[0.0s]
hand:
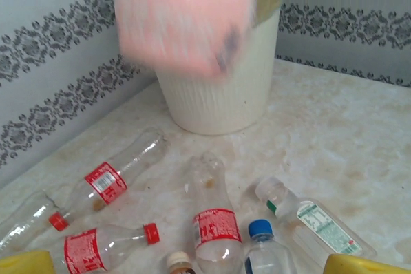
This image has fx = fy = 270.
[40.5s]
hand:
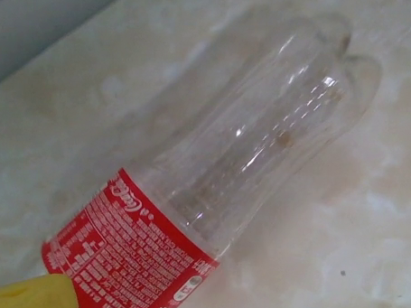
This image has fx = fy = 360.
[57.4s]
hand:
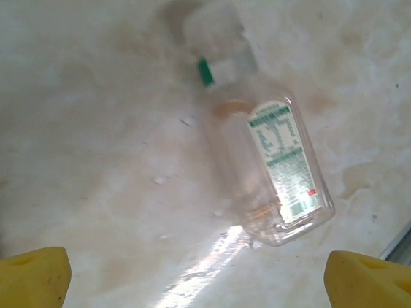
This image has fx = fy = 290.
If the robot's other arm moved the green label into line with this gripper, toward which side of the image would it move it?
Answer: left
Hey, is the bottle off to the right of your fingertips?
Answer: yes
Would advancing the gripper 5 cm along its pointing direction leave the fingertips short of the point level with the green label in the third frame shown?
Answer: yes
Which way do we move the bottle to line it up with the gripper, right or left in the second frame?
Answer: right
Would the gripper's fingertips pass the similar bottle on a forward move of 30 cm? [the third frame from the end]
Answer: yes
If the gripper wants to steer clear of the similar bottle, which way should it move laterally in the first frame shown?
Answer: left
